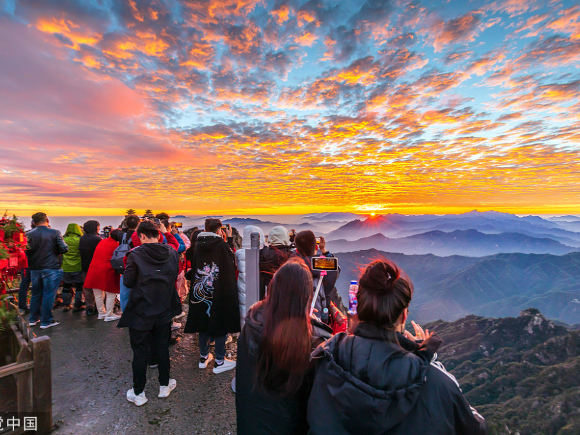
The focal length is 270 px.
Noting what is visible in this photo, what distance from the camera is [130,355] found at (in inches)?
183

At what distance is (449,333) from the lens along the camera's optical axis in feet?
164

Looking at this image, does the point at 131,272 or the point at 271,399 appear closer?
the point at 271,399

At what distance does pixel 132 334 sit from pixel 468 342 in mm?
57737

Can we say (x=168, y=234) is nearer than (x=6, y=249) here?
No

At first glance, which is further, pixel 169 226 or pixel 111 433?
pixel 169 226

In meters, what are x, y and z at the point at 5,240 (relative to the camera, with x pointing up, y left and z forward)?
(-0.34, 4.01, 3.65)

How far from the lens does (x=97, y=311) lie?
6366 millimetres

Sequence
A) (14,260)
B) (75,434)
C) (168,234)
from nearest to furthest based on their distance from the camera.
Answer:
(75,434) < (14,260) < (168,234)

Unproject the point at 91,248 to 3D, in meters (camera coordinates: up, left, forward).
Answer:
(-0.76, 4.73, 6.26)

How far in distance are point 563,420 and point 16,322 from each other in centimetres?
3294

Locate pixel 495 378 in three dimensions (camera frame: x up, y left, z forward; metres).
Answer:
(-19.51, -24.67, 33.85)

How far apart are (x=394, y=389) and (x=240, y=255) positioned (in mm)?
3056

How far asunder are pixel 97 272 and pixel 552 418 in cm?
3206

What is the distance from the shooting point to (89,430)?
3035 millimetres

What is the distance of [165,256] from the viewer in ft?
11.2

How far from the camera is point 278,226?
4.18 m

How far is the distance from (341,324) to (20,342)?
12.6 ft

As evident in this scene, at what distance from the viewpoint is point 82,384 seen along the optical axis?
3.85m

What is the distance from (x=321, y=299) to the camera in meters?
3.44

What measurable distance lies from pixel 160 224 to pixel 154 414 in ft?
9.67

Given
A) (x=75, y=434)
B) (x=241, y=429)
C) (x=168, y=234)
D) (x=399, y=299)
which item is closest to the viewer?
(x=399, y=299)

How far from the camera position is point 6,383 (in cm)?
295
